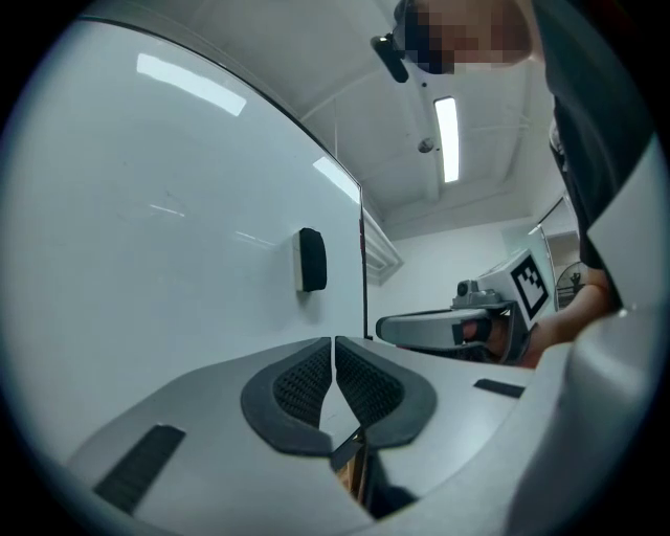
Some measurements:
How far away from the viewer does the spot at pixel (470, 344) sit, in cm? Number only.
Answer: 10
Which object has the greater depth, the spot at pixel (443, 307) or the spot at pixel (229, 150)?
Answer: spot at pixel (443, 307)
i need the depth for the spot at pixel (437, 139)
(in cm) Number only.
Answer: 181
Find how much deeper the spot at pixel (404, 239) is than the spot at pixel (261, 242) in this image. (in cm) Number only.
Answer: 300
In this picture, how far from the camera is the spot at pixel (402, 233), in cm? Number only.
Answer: 331
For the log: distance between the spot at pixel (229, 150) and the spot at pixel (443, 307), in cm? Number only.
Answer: 323
